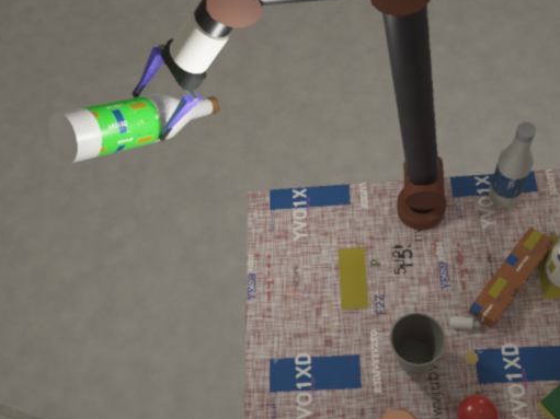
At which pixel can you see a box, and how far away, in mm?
[511, 277], 1195 mm

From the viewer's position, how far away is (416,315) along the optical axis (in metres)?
1.116

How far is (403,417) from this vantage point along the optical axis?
103.3cm

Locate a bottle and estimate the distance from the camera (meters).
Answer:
[117, 125], 1.008 meters

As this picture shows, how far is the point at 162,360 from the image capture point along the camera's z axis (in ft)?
6.754

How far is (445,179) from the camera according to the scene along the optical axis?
134.4 centimetres

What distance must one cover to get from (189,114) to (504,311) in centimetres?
65.9

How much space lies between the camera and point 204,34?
908 mm

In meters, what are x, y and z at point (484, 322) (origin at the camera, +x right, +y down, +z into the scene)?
(0.367, 0.202, 1.192)

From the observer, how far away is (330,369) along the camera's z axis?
120.5cm

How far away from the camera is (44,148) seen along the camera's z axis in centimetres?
249.0

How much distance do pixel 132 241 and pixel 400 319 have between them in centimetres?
134.7

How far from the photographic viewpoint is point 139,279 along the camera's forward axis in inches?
86.37

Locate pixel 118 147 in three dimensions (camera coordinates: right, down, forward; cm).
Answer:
(-24.6, -9.5, 102.7)
